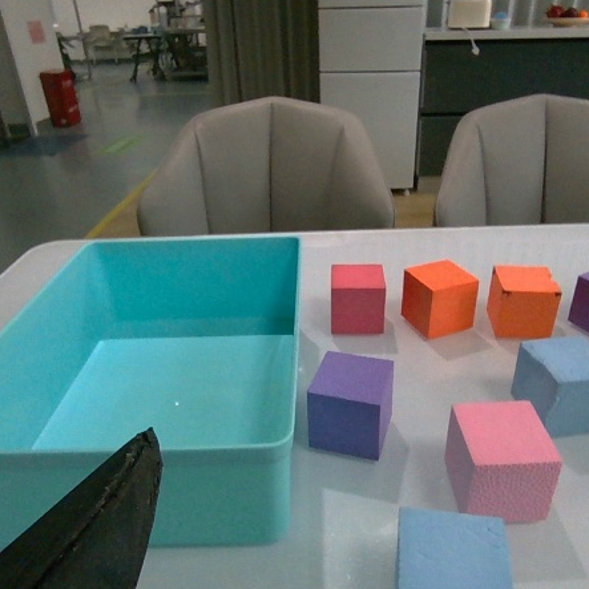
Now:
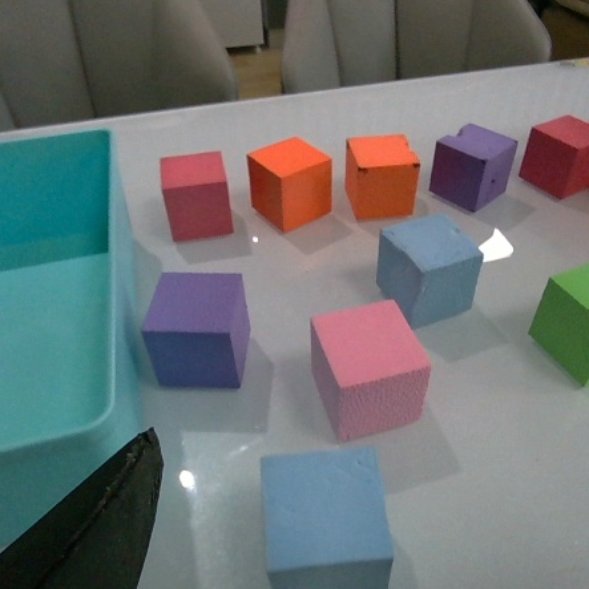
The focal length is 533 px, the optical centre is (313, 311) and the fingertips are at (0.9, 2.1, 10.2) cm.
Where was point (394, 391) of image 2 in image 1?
[524, 481]
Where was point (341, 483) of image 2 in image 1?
[470, 543]
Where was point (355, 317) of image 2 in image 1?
[493, 409]
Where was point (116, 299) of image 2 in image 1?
[297, 358]
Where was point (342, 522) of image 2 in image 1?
[469, 574]
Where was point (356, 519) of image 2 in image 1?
[483, 574]
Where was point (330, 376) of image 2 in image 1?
[465, 455]
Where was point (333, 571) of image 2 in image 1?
out of view
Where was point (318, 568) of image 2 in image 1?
out of view
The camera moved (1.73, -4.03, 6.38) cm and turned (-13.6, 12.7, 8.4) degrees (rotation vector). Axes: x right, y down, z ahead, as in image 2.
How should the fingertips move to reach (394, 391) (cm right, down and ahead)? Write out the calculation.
Same point in image 1: (524, 481)
Lens distortion: small
Without the rotation = (524, 481) rotated by (13.6, -12.7, -8.4) degrees = (402, 322)
Disparity in y = 322 - 391 = -69 px
Pixels from centre = 322 - 311 = 11 px
Depth = (focal length * move down - pixels from centre * move ahead) / disparity = (533 * (-4.03) - 11 * 6.38) / (-69) = (-2147.99 - 70.18) / (-69) = -2218.17 / (-69) = 32.1 cm
Right of the camera = (x - centre x) * depth / focal length = (394 - 313) * 32.1 / 533 = 4.9 cm
Down from the camera = (y - centre y) * depth / focal length = (391 - 311) * 32.1 / 533 = 4.8 cm
From the fingertips = (right, down, depth) - fingertips = (4.9, 4.8, 32.1) - (0.9, 2.1, 10.2) = (4.0, 2.7, 21.9) cm
Is that point where the fingertips would close? no
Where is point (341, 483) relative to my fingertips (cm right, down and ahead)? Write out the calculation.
Same point in image 1: (470, 543)
Lens distortion: small
Without the rotation = (470, 543) rotated by (13.6, -12.7, -8.4) degrees = (361, 384)
Disparity in y = 384 - 483 = -99 px
Pixels from centre = 384 - 311 = 73 px
Depth = (focal length * move down - pixels from centre * move ahead) / disparity = (533 * (-4.03) - 73 * 6.38) / (-99) = (-2147.99 - 465.74) / (-99) = -2613.73 / (-99) = 26.4 cm
Right of the camera = (x - centre x) * depth / focal length = (341 - 313) * 26.4 / 533 = 1.4 cm
Down from the camera = (y - centre y) * depth / focal length = (483 - 311) * 26.4 / 533 = 8.5 cm
From the fingertips = (right, down, depth) - fingertips = (1.4, 8.5, 26.4) - (0.9, 2.1, 10.2) = (0.5, 6.4, 16.2) cm
Is that point where the fingertips would close? no
